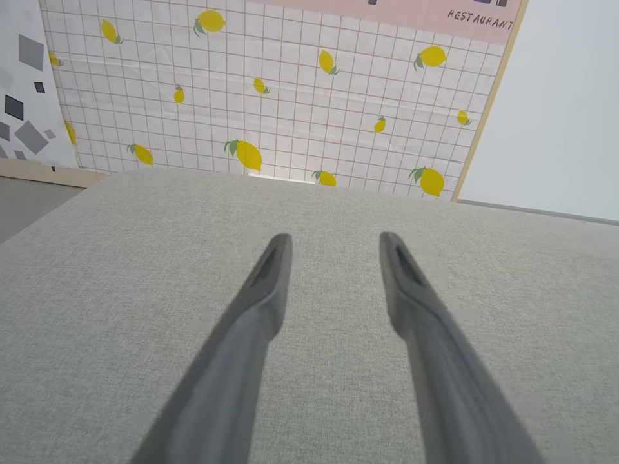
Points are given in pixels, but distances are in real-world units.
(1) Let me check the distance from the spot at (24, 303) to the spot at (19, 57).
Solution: ~102.7 centimetres
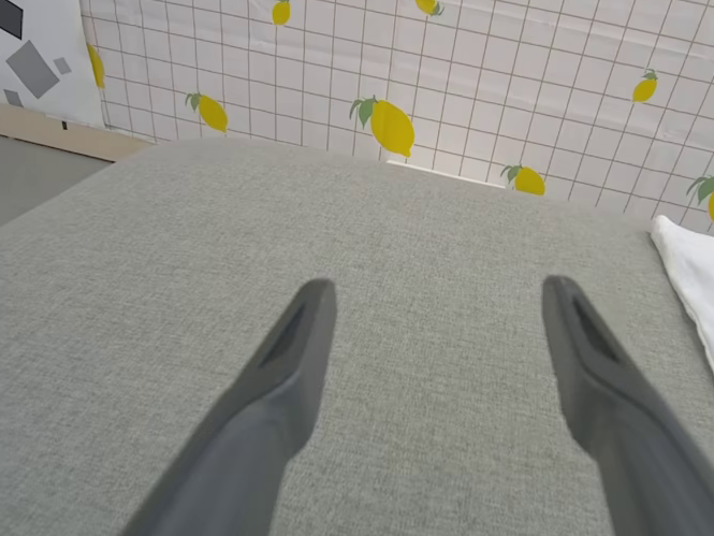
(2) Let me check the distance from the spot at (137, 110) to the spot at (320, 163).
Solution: ~77.5 centimetres
